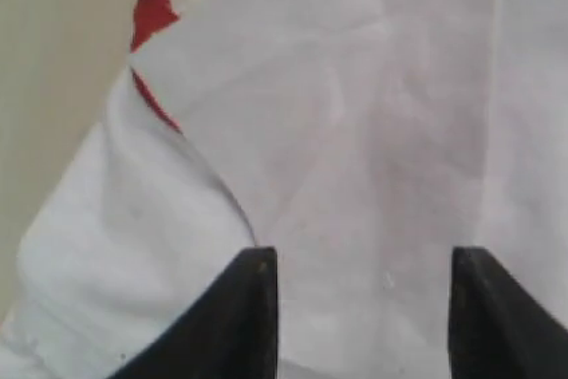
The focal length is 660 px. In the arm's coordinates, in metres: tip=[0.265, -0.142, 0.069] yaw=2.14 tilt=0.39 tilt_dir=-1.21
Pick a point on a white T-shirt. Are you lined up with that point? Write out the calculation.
White T-shirt: pixel (374, 123)
Going straight down, the gripper lands at: (433, 207)
Error right in the image: about -0.016 m
Error up in the image: about 0.019 m
Image right, in the arm's axes = (cos(yaw), sin(yaw)) = (cos(2.14), sin(2.14)) = (-0.539, 0.842)
Image up, in the arm's axes = (-sin(yaw), cos(yaw)) = (-0.842, -0.539)
Move = error right * image right + error up * image up = -0.016 * (-0.539, 0.842) + 0.019 * (-0.842, -0.539) = (-0.007, -0.024) m
Goal = tip + move = (0.265, -0.142) + (-0.007, -0.024) = (0.258, -0.166) m
Length of the move = sqrt((-0.007)^2 + (-0.024)^2) = 0.025 m
Lined up (within 0.02 m)? 0.025 >= 0.02, so no
